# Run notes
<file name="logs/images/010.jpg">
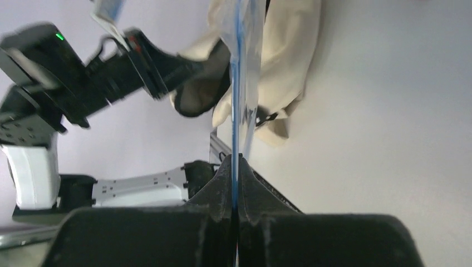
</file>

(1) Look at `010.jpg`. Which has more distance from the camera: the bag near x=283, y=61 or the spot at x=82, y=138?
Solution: the spot at x=82, y=138
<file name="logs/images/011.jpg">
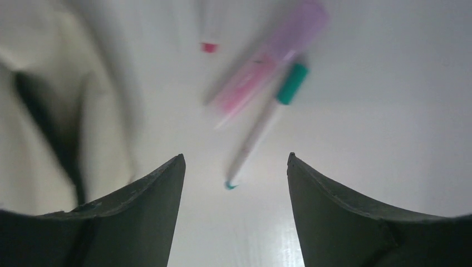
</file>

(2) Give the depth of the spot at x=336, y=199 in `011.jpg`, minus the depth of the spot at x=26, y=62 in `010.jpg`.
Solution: -176mm
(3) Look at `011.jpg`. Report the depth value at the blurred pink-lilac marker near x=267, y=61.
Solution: roughly 186mm
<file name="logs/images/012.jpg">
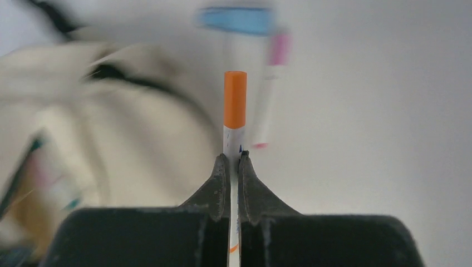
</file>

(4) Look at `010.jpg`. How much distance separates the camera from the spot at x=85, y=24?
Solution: roughly 663mm
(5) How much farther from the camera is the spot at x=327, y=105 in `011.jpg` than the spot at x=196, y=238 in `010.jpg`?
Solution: 157mm
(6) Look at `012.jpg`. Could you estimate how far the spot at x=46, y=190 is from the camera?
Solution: roughly 292mm
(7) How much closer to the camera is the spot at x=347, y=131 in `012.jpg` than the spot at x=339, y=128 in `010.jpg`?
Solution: 75mm
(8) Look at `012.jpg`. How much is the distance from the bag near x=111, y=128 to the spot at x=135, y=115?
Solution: roughly 32mm
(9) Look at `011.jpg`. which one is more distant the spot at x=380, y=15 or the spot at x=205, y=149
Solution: the spot at x=205, y=149
